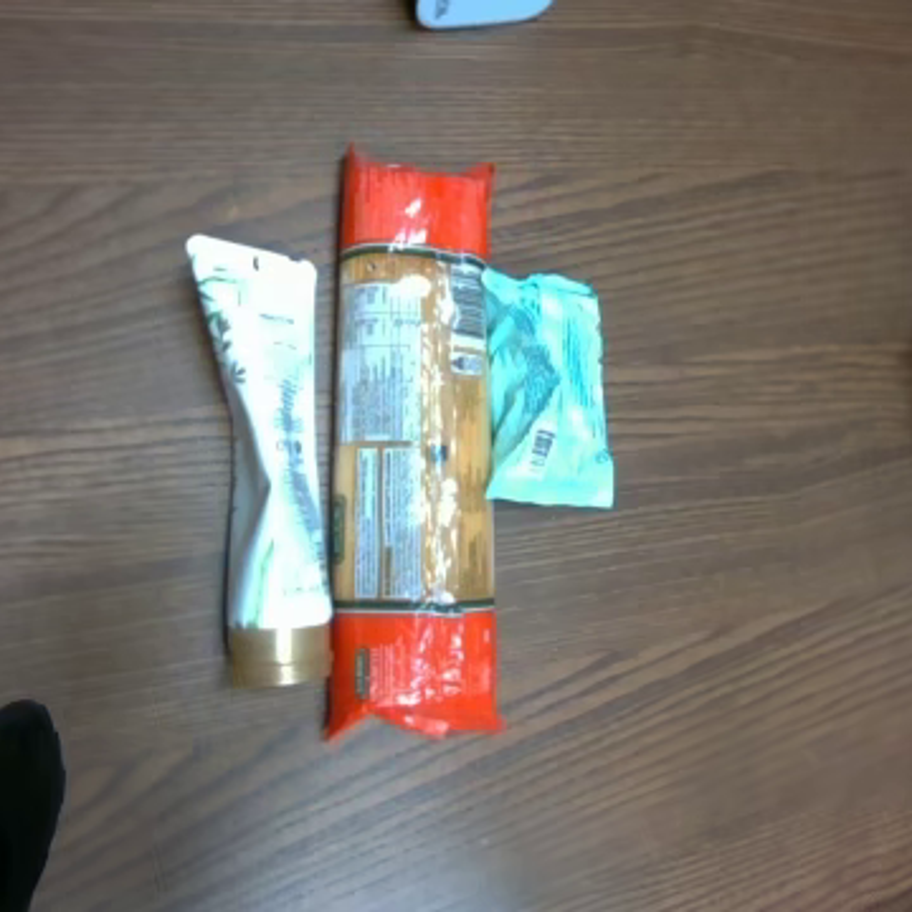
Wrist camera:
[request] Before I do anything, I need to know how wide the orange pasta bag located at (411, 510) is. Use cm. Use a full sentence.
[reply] Side to side, the width of the orange pasta bag located at (411, 510) is about 7.9 cm.
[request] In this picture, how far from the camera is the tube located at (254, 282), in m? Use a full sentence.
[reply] The range from the camera to the tube located at (254, 282) is 0.397 m.
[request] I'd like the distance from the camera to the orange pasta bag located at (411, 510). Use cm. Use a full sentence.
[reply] The orange pasta bag located at (411, 510) has a depth from the camera of 40.5 cm.
